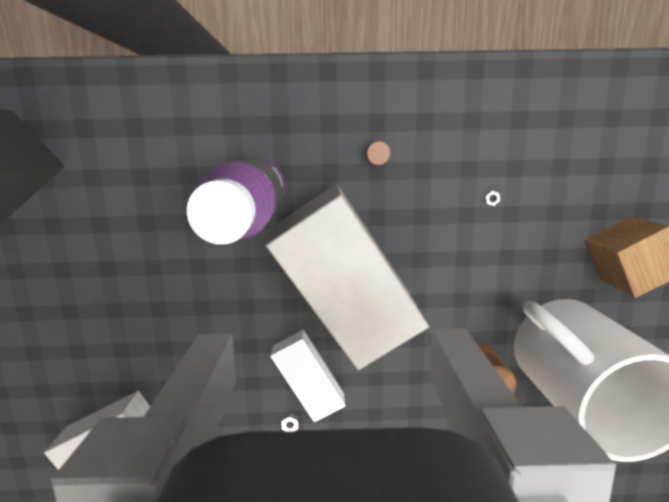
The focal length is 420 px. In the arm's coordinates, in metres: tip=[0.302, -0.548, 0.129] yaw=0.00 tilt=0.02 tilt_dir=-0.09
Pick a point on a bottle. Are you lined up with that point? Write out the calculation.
Bottle: pixel (235, 204)
Where the gripper would land: (328, 278)
Error right in the image ≈ -0.044 m
Error up in the image ≈ 0.057 m
Image right, in the arm's axes = (cos(yaw), sin(yaw)) = (cos(0.00), sin(0.00)) = (1.000, 0.000)
Image up, in the arm's axes = (-sin(yaw), cos(yaw)) = (0.000, 1.000)
Move = error right × image right + error up × image up = -0.044 × (1.000, 0.000) + 0.057 × (0.000, 1.000) = (-0.044, 0.057) m
Goal = tip + move = (0.302, -0.548) + (-0.044, 0.057) = (0.258, -0.491) m
Length of the move = √((-0.044)² + 0.057²) = 0.072 m
Lined up (within 0.02 m)? 0.072 ≥ 0.02, so no
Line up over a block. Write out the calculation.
Block: pixel (346, 277)
Where the gripper would land: (328, 278)
Error right in the image ≈ 0.012 m
Error up in the image ≈ 0.001 m
Image right, in the arm's axes = (cos(yaw), sin(yaw)) = (cos(0.00), sin(0.00)) = (1.000, 0.000)
Image up, in the arm's axes = (-sin(yaw), cos(yaw)) = (0.000, 1.000)
Move = error right × image right + error up × image up = 0.012 × (1.000, 0.000) + 0.001 × (0.000, 1.000) = (0.012, 0.001) m
Goal = tip + move = (0.302, -0.548) + (0.012, 0.001) = (0.314, -0.547) m
Length of the move = √(0.012² + 0.001²) = 0.012 m
Lined up before the move (within 0.02 m)? 0.012 < 0.02, so yes
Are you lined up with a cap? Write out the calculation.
Cap: pixel (377, 153)
Where the gripper would land: (328, 278)
Error right in the image ≈ 0.039 m
Error up in the image ≈ 0.075 m
Image right, in the arm's axes = (cos(yaw), sin(yaw)) = (cos(0.00), sin(0.00)) = (1.000, 0.000)
Image up, in the arm's axes = (-sin(yaw), cos(yaw)) = (0.000, 1.000)
Move = error right × image right + error up × image up = 0.039 × (1.000, 0.000) + 0.075 × (0.000, 1.000) = (0.039, 0.075) m
Goal = tip + move = (0.302, -0.548) + (0.039, 0.075) = (0.341, -0.473) m
Length of the move = √(0.039² + 0.075²) = 0.085 m
Lined up (within 0.02 m)? 0.085 ≥ 0.02, so no
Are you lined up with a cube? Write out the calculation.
Cube: pixel (631, 255)
Where the gripper would land: (328, 278)
Error right in the image ≈ 0.219 m
Error up in the image ≈ 0.000 m
Image right, in the arm's axes = (cos(yaw), sin(yaw)) = (cos(0.00), sin(0.00)) = (1.000, 0.000)
Image up, in the arm's axes = (-sin(yaw), cos(yaw)) = (0.000, 1.000)
Move = error right × image right + error up × image up = 0.219 × (1.000, 0.000) + 0.000 × (0.000, 1.000) = (0.219, 0.000) m
Goal = tip + move = (0.302, -0.548) + (0.219, 0.000) = (0.521, -0.548) m
Length of the move = √(0.219² + 0.000²) = 0.219 m
Lined up (within 0.02 m)? 0.219 ≥ 0.02, so no
